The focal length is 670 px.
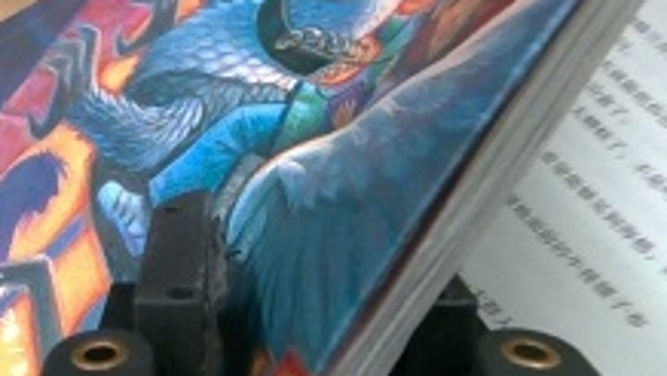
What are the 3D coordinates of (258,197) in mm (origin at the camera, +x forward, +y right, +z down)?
(104, -12, 1)

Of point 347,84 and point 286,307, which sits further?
point 347,84

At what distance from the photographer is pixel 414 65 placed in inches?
3.62

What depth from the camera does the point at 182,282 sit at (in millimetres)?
75

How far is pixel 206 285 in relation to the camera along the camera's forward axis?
8.0 cm

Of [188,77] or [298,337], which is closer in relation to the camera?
[298,337]

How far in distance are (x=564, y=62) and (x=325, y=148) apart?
1.31 inches

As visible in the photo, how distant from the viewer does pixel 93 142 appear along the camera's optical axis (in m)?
0.15

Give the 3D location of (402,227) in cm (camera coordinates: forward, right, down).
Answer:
(7.5, 0.7, 0.4)

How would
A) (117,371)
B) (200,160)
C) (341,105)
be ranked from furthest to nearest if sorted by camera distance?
(200,160), (341,105), (117,371)

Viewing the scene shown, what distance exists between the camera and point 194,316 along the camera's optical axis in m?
0.07

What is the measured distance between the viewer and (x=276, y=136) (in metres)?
0.11

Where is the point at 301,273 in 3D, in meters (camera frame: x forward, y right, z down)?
(0.085, -0.004, 0.011)

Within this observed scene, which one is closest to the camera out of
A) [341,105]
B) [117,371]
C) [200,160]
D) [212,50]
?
[117,371]

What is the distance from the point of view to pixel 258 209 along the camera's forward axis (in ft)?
0.33

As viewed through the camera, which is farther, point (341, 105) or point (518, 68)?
point (341, 105)

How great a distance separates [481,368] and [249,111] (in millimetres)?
68

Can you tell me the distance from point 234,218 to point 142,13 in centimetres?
8.6

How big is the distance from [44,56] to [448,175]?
0.451ft

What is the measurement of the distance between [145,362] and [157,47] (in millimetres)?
108

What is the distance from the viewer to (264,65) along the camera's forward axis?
5.07 inches

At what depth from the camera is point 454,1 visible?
9.3 cm

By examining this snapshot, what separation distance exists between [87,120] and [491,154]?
11.0 centimetres
